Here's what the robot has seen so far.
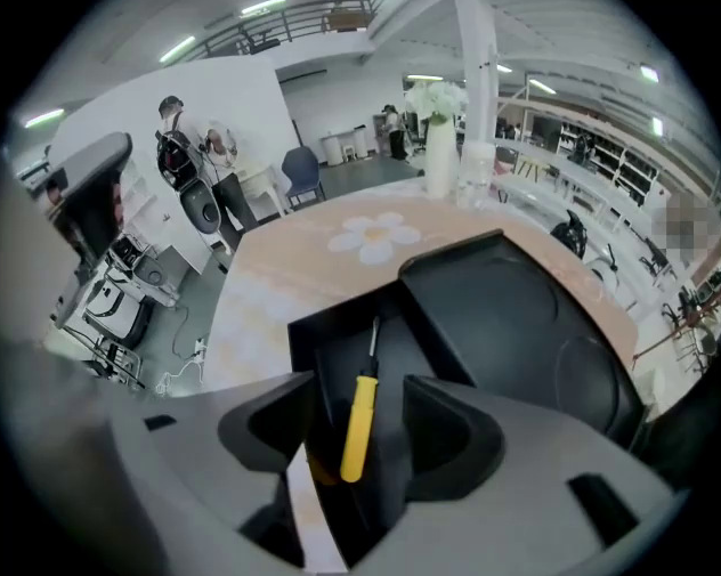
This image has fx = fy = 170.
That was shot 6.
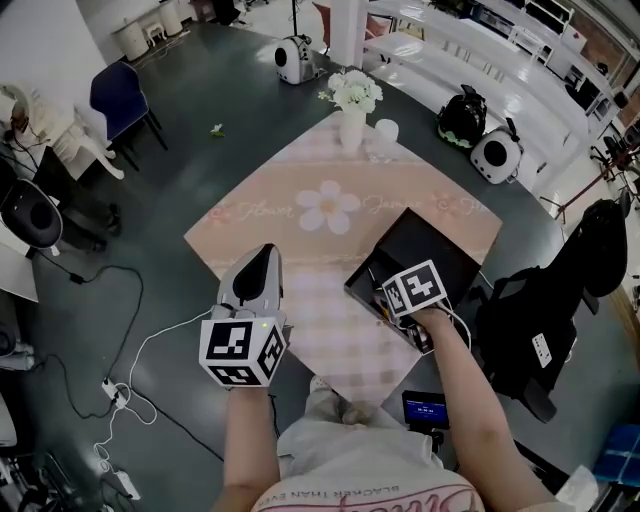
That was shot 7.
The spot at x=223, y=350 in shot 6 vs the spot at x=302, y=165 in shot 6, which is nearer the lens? The spot at x=223, y=350 in shot 6.
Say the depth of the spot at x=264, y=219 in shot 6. 93.8 inches.
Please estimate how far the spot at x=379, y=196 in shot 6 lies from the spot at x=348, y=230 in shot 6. 7.4 inches.
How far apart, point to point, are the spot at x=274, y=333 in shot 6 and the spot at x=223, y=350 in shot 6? 4.0 inches.
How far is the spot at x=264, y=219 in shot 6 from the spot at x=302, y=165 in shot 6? 42.6 inches.
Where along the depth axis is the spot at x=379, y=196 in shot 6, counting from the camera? 18.3 inches.
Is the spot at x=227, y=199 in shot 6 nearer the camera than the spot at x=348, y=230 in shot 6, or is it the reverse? The spot at x=348, y=230 in shot 6.
